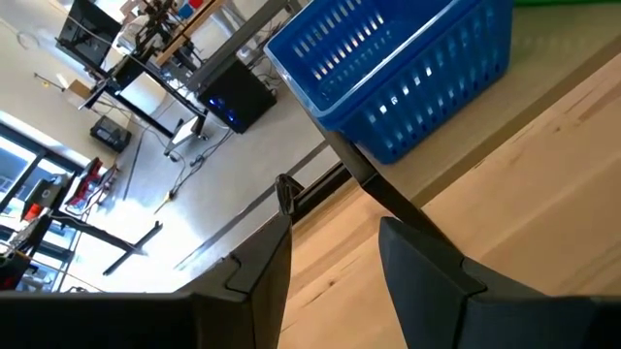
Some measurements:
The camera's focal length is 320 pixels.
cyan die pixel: Not in this picture.
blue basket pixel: <398, 67>
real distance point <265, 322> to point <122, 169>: 5332 millimeters.
